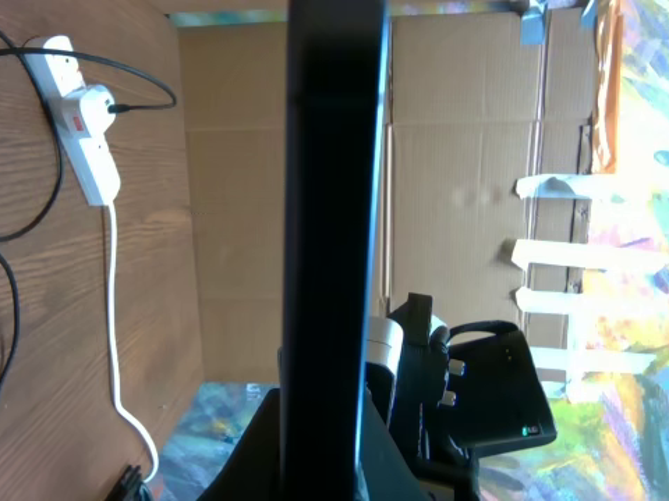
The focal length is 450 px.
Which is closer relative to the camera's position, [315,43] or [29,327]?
[315,43]

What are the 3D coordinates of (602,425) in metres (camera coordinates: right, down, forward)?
(0.637, 0.417, 1.124)

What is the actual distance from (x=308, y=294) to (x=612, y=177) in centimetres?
114.2

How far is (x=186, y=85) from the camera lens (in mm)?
966

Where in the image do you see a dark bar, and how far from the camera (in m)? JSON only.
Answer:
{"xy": [332, 209], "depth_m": 0.053}

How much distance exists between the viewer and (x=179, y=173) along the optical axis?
92.8 cm

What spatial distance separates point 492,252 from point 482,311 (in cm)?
13.7

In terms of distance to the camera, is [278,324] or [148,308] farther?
[278,324]

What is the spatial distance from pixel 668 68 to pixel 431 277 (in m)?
0.638

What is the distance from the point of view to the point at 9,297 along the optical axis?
42.6 cm

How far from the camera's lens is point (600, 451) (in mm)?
1137

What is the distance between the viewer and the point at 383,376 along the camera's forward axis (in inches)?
6.25

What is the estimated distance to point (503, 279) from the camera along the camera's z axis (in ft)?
3.457

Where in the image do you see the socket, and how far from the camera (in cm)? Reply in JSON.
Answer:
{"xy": [81, 132], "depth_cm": 49.3}

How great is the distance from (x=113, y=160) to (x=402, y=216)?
0.611 m

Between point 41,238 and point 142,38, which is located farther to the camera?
point 142,38

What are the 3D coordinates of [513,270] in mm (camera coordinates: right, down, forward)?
(400, 45, 1051)

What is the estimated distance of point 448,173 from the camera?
1009 millimetres

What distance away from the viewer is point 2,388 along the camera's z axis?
1.362 feet
